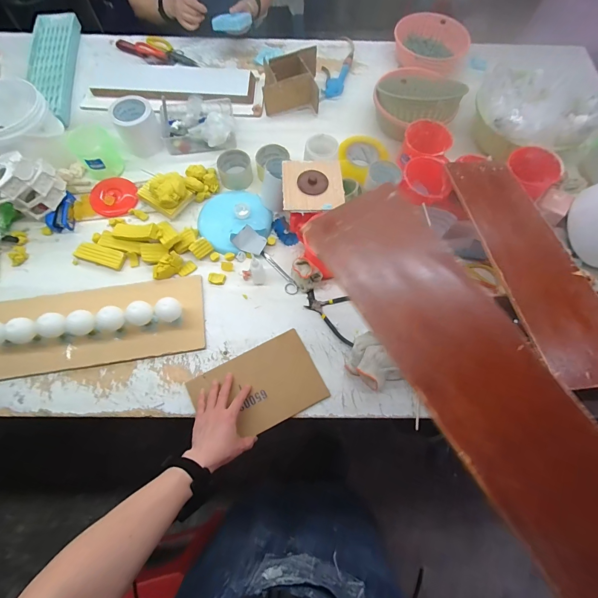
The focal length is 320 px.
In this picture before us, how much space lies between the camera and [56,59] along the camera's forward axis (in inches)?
39.30

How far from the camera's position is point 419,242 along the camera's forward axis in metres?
0.413

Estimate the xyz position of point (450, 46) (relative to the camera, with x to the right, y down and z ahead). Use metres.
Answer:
(0.508, -0.846, 1.058)

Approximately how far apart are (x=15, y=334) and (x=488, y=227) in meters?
0.974

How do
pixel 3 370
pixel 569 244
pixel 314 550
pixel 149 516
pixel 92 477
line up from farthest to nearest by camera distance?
pixel 92 477 → pixel 569 244 → pixel 3 370 → pixel 314 550 → pixel 149 516

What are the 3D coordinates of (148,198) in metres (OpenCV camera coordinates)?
(-0.384, -0.257, 0.806)

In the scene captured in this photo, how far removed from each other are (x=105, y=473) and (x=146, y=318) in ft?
3.931

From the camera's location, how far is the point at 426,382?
0.353 metres

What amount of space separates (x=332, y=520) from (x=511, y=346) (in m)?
0.560

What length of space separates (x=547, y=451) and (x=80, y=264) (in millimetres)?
932

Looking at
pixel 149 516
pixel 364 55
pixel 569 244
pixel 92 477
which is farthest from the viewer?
pixel 92 477

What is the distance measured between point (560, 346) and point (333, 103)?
0.878 m

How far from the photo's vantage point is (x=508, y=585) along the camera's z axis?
1.166m

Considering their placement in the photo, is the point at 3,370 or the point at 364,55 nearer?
the point at 3,370

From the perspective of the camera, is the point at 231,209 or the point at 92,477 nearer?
the point at 231,209

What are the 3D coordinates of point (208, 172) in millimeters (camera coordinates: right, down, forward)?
(-236, -328, 823)

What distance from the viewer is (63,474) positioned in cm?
137.5

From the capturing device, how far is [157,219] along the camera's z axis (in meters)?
0.809

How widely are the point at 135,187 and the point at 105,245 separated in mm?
182

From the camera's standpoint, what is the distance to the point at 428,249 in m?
0.411

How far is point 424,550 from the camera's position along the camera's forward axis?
1.205 metres

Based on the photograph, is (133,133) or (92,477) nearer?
(133,133)

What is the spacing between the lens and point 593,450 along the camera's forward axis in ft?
1.128
